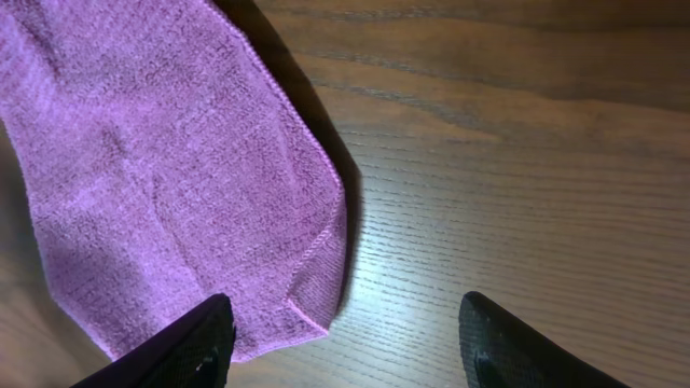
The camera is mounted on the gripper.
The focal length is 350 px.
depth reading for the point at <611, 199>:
14.8 cm
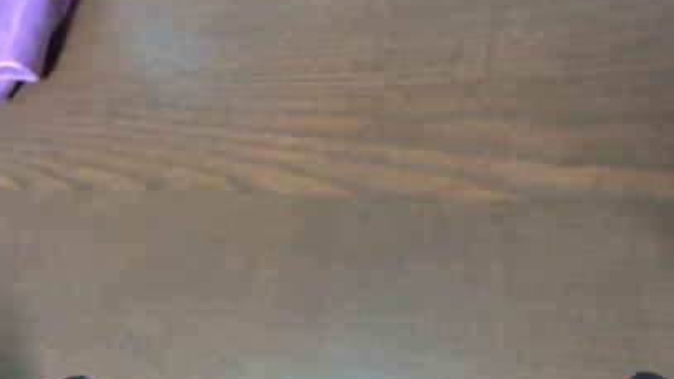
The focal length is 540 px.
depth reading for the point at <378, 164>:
34.5 cm
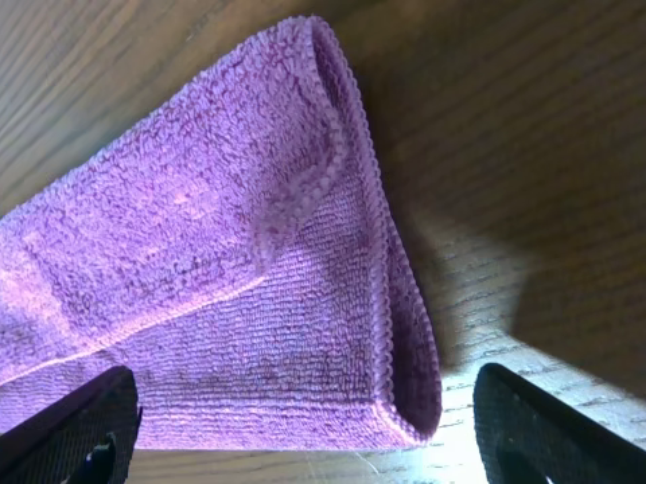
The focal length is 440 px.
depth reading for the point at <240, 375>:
13.7 cm
